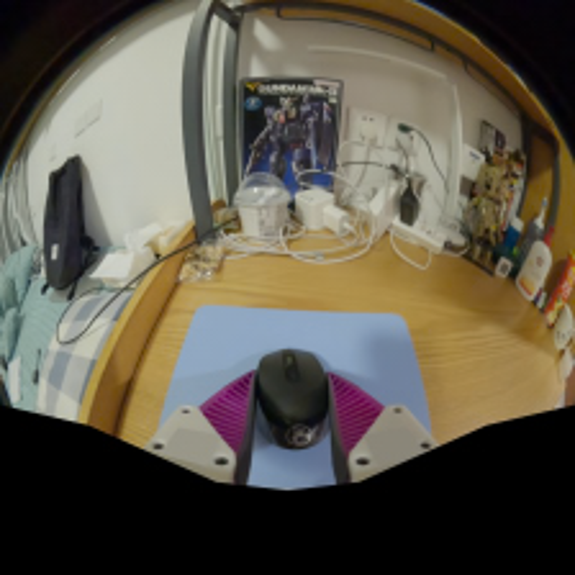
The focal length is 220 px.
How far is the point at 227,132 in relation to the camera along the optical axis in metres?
0.375

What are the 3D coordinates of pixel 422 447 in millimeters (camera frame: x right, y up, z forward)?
(56, -68, 61)

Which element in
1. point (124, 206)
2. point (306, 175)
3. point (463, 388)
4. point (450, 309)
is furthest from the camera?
point (124, 206)

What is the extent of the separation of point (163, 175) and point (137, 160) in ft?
0.354

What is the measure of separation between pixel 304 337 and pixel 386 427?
0.166 m

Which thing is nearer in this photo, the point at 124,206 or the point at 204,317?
the point at 204,317

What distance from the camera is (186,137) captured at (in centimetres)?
24.5

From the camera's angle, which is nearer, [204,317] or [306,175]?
[204,317]

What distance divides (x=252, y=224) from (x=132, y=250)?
32.9cm

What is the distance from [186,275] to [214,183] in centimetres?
28.7

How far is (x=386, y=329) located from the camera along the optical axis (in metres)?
0.252

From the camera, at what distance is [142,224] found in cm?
59.2

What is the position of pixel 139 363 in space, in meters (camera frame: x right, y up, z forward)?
(-0.176, -0.091, 0.212)

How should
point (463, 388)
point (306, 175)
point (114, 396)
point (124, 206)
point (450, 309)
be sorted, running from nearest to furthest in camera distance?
1. point (114, 396)
2. point (463, 388)
3. point (450, 309)
4. point (306, 175)
5. point (124, 206)

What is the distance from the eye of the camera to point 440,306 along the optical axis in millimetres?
280

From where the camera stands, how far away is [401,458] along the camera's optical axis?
0.191ft

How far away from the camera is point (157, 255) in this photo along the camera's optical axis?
507 millimetres

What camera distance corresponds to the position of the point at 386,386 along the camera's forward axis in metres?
0.199

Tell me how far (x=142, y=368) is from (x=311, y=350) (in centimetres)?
19.9

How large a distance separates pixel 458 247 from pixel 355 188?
28.3 centimetres

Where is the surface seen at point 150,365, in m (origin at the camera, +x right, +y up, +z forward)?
(-0.159, -0.091, 0.212)

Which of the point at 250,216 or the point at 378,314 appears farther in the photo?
the point at 250,216

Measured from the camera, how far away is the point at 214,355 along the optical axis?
22.7 centimetres
